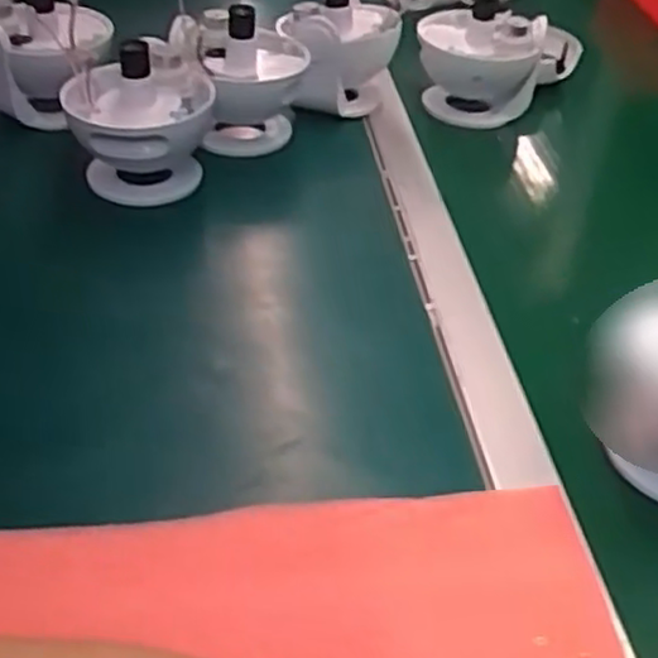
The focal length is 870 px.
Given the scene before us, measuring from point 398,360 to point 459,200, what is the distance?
360 mm

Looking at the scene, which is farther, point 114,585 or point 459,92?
point 459,92

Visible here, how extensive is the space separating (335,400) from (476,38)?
1.336 feet

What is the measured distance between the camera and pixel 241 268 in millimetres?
645

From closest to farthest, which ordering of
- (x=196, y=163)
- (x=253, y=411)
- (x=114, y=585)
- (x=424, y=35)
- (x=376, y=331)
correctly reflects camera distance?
(x=114, y=585) → (x=253, y=411) → (x=376, y=331) → (x=196, y=163) → (x=424, y=35)

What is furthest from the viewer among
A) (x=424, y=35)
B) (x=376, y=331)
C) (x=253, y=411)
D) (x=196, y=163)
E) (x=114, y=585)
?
(x=424, y=35)

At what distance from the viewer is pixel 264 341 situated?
0.575 metres

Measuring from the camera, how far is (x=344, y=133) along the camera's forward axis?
32.67 inches

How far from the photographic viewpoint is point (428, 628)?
0.410 meters

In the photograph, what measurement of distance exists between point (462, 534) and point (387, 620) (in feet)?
0.206

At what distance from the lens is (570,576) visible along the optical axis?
42.1 centimetres

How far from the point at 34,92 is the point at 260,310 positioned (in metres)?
0.329

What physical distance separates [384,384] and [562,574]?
0.263 meters

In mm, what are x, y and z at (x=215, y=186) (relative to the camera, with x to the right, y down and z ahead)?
(-99, -125, 763)

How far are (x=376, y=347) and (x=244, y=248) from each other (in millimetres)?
130

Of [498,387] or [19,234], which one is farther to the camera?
[19,234]

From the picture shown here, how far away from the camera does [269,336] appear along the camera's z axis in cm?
57.9

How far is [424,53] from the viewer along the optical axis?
34.40 inches

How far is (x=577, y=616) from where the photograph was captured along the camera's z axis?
1.331ft

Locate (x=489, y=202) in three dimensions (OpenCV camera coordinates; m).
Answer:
(0.175, -0.138, 0.954)

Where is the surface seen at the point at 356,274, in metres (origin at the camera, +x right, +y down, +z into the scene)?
(0.022, -0.043, 0.688)

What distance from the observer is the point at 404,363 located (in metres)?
0.656

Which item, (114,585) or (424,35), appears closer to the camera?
(114,585)
